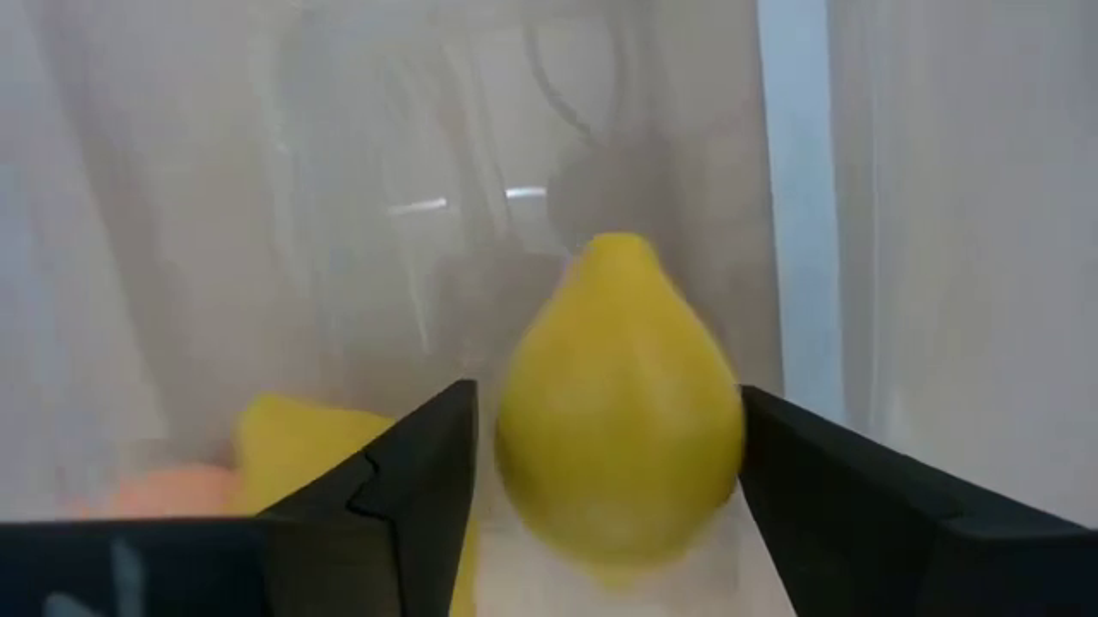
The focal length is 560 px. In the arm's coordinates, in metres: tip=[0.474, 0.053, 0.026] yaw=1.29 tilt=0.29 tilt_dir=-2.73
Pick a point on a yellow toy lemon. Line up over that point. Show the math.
Yellow toy lemon: at (620, 427)
Spot straight below the gripper: (599, 408)
Error right in the picture ≈ 0.005 m
Error up in the picture ≈ 0.006 m (measured in the arm's xy plane; from this camera angle, the point appears below the landing spot)
Picture right, in the arm's axes = (cos(yaw), sin(yaw)) = (cos(1.29), sin(1.29)) = (0.277, 0.961)
Picture up, in the arm's axes = (-sin(yaw), cos(yaw)) = (-0.961, 0.277)
Move = error right * picture right + error up * picture up = 0.005 * (0.277, 0.961) + 0.006 * (-0.961, 0.277) = (-0.004, 0.006) m
Goal = tip + move = (0.474, 0.053) + (-0.004, 0.006) = (0.470, 0.059) m
Length of the move = sqrt((-0.004)^2 + 0.006^2) = 0.007 m
Lined up to begin with (within 0.02 m)? 0.007 < 0.02, so yes
